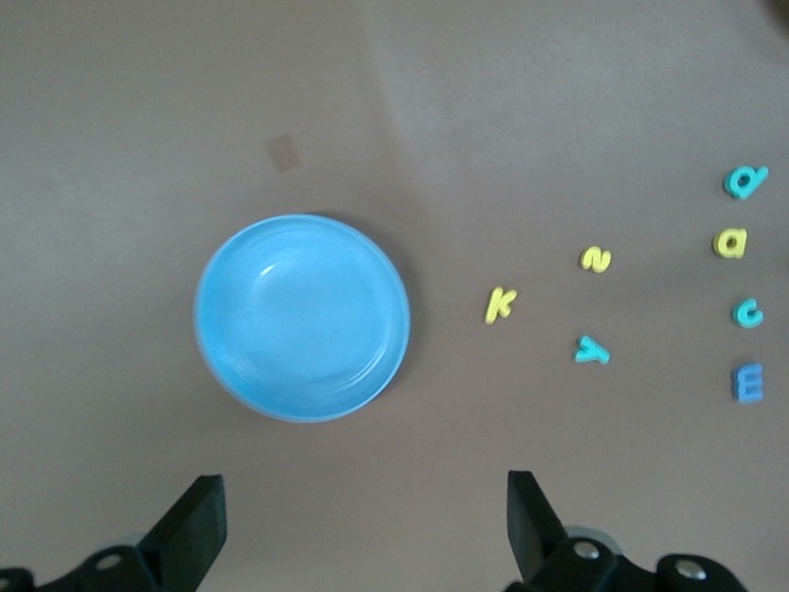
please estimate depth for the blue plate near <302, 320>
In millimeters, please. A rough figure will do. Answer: 462 mm
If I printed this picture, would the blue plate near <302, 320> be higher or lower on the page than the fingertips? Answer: Higher
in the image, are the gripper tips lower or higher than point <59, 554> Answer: Higher
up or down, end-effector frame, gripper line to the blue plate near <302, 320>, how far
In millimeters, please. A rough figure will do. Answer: Up by 18 mm
